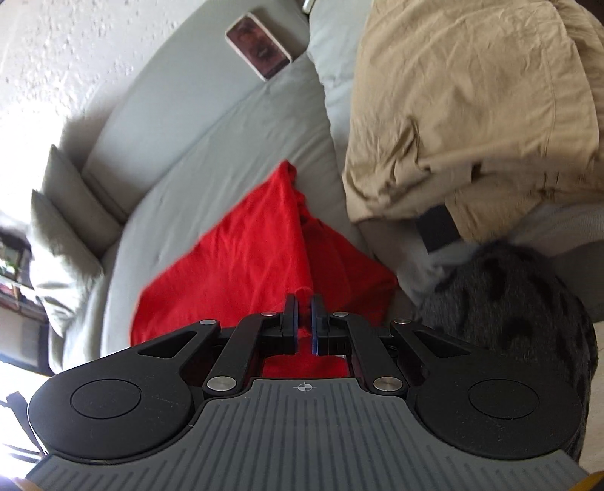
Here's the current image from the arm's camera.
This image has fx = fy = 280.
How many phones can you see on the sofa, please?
There is one phone on the sofa.
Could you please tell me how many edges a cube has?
A cube has twelve edges.
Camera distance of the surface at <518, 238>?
0.12 m.
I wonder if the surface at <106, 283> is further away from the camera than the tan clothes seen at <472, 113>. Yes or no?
Yes.
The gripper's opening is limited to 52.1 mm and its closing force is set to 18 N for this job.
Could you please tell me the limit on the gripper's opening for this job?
The gripper's opening is limited to 52.1 mm.
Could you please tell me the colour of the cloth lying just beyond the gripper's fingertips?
Bright red
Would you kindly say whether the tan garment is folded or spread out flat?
Folded
